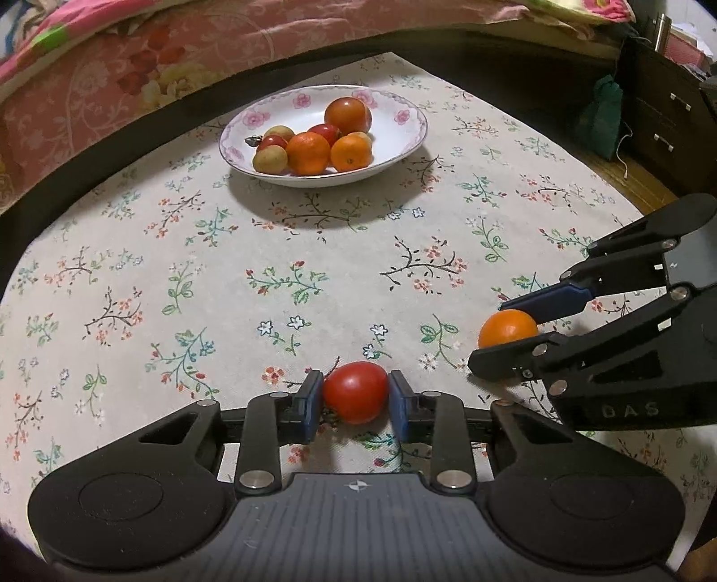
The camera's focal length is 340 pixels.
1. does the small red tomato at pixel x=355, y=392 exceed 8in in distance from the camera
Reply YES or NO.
NO
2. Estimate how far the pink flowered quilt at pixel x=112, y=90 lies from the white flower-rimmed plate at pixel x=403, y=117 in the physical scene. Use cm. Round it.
31cm
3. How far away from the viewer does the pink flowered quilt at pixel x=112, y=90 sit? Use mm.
222mm
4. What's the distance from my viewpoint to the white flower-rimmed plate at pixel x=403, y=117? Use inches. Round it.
11in
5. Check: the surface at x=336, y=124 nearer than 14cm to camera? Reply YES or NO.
NO
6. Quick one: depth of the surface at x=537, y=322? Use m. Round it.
0.17m
